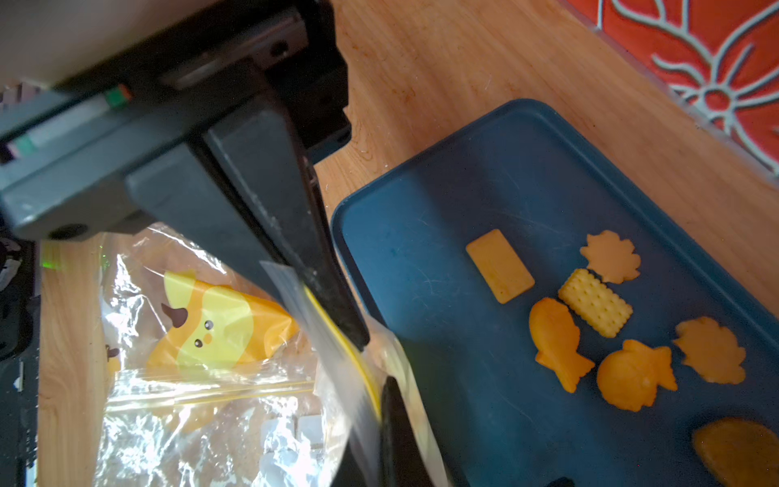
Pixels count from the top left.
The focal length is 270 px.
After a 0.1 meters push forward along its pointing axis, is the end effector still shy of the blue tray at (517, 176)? yes
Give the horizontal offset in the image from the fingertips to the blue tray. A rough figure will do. right: 0.14 meters
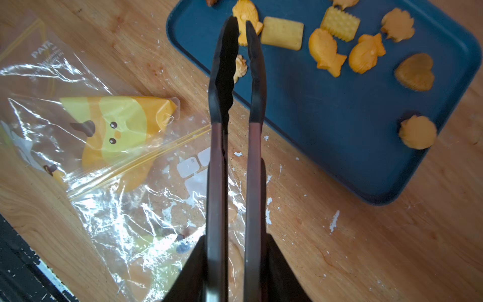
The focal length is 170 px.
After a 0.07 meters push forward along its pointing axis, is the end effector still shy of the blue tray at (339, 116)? yes
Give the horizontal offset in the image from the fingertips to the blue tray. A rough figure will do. right: 0.14 meters
